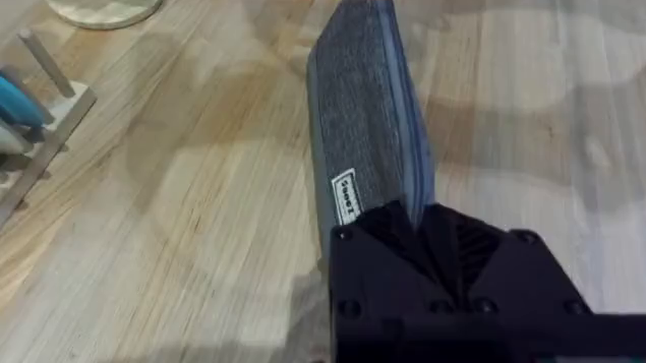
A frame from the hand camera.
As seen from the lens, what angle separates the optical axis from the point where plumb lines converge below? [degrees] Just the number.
30
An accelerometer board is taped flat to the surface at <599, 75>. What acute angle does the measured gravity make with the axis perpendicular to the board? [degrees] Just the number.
0
